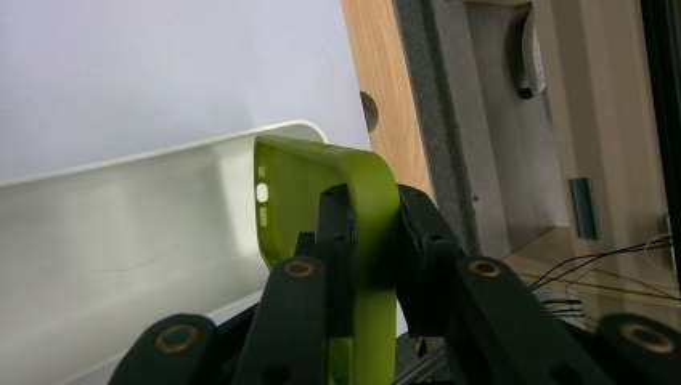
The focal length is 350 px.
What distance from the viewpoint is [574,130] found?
1.165m

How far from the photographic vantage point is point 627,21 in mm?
994

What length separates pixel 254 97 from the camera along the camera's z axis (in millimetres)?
309

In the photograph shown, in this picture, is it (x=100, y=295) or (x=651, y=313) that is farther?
(x=651, y=313)

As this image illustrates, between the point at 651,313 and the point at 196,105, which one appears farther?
the point at 651,313

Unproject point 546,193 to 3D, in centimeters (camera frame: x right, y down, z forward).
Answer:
(106.9, 0.6, 179.2)

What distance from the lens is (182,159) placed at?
272mm

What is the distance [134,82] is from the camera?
257 mm

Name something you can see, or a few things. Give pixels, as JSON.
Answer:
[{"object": "green case", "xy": [301, 193]}]

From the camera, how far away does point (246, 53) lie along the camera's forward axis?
30.6cm

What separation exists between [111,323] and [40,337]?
37 mm

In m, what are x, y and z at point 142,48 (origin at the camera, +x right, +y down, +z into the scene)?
(-0.149, -0.108, 0.262)

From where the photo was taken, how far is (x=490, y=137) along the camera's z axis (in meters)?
1.552

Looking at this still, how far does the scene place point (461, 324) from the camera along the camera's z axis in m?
0.068

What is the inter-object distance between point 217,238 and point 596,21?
4.237ft

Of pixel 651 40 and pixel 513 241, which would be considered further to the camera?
pixel 513 241

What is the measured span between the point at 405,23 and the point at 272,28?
45.03 inches

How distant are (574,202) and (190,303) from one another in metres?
1.325
